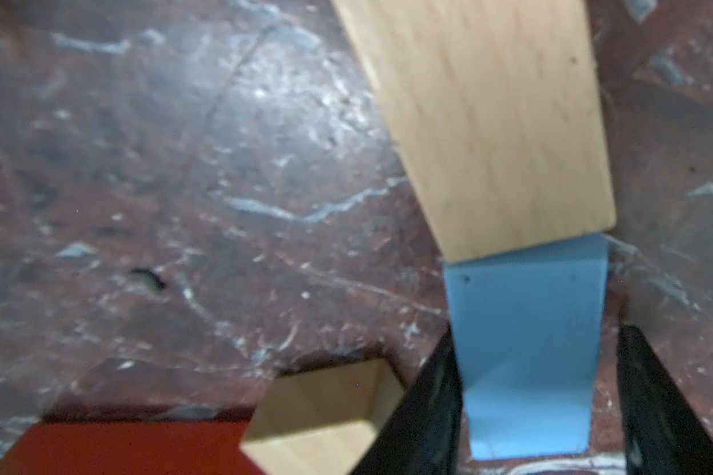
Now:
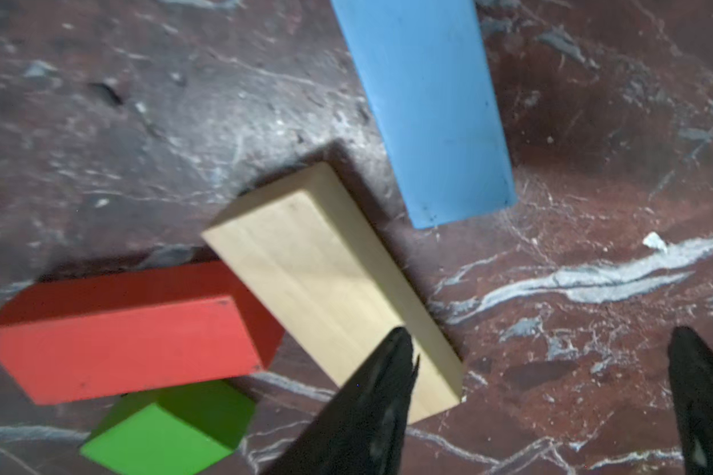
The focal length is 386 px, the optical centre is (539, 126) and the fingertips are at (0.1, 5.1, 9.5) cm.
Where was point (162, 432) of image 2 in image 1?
out of view
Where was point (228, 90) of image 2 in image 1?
[291, 290]
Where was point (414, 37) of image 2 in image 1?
[530, 325]
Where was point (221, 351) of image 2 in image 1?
out of view
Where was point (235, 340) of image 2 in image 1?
out of view
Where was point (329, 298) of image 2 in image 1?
out of view
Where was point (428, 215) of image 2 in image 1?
[490, 450]
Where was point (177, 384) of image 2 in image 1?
out of view
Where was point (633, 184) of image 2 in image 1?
[698, 401]
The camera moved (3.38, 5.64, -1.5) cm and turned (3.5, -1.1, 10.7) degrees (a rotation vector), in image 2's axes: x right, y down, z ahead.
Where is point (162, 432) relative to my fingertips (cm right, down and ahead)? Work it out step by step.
In image 1: out of view, so can't triangulate
Depth by eye ≈ 12.0 cm
Right of the camera ≈ -11.8 cm
Down from the camera ≈ 8.9 cm
From the fingertips = (right, down, depth) - fingertips = (-11.8, 8.9, 12.0) - (0.1, 5.1, 9.5) = (-11.9, 3.8, 2.5) cm
Would the fingertips close on that exact spot? no
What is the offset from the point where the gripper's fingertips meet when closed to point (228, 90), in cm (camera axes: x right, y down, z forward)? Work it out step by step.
In image 1: (291, 290)
Lens distortion: small
Without the rotation = (291, 290) rotated by (-3.5, 1.1, -10.7) degrees = (331, 360)
Parallax in y = 360 - 90 = 270 px
Pixels from centre = 360 - 126 = 234 px
Depth = (focal length · move down - pixels from centre · move ahead) / parallax = (386 · 5.64 - 234 · (-1.5)) / 270 = (2177.04 - (-351)) / 270 = 2528.04 / 270 = 9.4 cm
Right of the camera = (x - centre x) · depth / focal length = (228 - 539) · 9.4 / 386 = -7.6 cm
Down from the camera = (y - centre y) · depth / focal length = (90 - 126) · 9.4 / 386 = -0.9 cm
From the fingertips = (right, down, depth) - fingertips = (-7.6, -0.9, 9.4) - (0.1, 5.1, 9.5) = (-7.7, -6.0, -0.1) cm
Would the fingertips close on that exact spot? no
